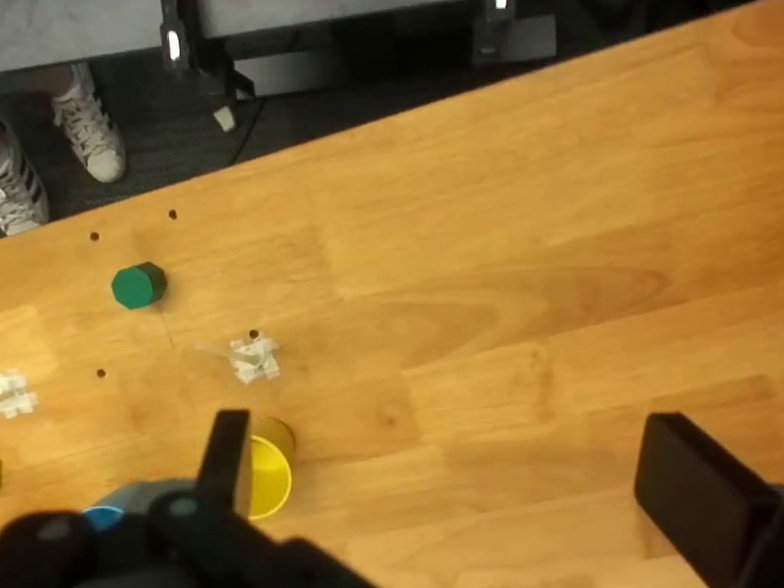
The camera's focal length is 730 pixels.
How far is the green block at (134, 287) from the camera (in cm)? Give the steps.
True size ≈ 4.7 cm
Endpoints: (113, 293), (165, 280)
Size in the image = √((165 - 113)² + (293 - 280)²) = 54 px
Distance from the camera = focal length · true size / size in the image = 730 · 4.7 / 54 = 63.5 cm
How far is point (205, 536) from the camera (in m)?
0.11
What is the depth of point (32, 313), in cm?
70.6
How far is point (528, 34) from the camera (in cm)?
119.2
